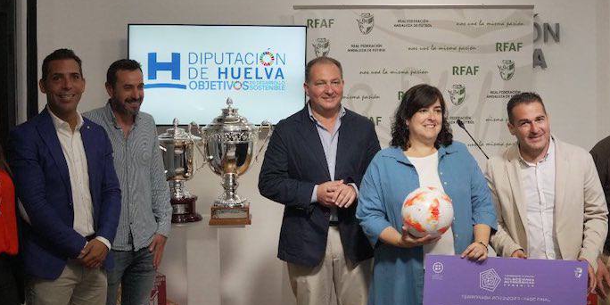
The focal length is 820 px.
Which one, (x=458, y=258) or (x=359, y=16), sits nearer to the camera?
(x=458, y=258)

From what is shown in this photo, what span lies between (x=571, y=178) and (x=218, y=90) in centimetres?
254

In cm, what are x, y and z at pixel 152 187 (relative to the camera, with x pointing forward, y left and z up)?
(351, 65, -15)

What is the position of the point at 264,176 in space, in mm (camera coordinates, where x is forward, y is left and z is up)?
(3256, 160, -94)

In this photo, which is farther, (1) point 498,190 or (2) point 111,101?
(2) point 111,101

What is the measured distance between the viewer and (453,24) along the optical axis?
4924 millimetres

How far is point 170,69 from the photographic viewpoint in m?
4.82

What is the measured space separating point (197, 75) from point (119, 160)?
1.54 m

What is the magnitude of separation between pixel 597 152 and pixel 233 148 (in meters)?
1.68

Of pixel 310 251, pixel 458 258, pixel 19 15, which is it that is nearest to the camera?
pixel 458 258

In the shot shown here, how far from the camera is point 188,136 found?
400 cm

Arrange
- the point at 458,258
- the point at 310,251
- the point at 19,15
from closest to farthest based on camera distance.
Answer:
the point at 458,258 → the point at 310,251 → the point at 19,15

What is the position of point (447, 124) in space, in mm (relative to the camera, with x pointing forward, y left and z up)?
(2861, -502, 99)

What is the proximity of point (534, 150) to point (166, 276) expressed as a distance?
2835mm

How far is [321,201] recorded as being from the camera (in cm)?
312

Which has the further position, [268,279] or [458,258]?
[268,279]

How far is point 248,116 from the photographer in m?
4.85

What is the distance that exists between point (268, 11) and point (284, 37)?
23 centimetres

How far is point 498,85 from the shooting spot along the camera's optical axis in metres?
4.94

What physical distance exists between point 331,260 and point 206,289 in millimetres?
797

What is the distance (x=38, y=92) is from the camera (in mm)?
4876

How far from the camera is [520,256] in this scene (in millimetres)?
2702

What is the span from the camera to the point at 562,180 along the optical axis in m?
2.78
